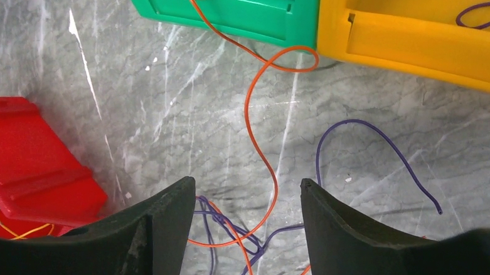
The distance separating the yellow bin @ 397,34 from the fingertips is 10.1 cm.
The distance separating the red plastic bin @ 44,190 from the fingertips is 19.0 cm.
